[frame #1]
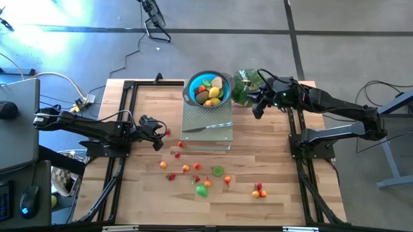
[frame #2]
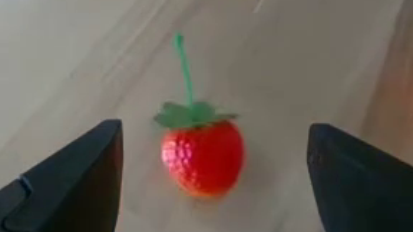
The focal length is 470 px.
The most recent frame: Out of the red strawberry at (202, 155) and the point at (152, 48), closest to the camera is the red strawberry at (202, 155).
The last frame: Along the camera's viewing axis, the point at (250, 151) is six inches out.
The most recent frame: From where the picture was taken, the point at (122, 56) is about seven inches away.
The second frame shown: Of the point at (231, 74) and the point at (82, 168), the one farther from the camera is the point at (231, 74).
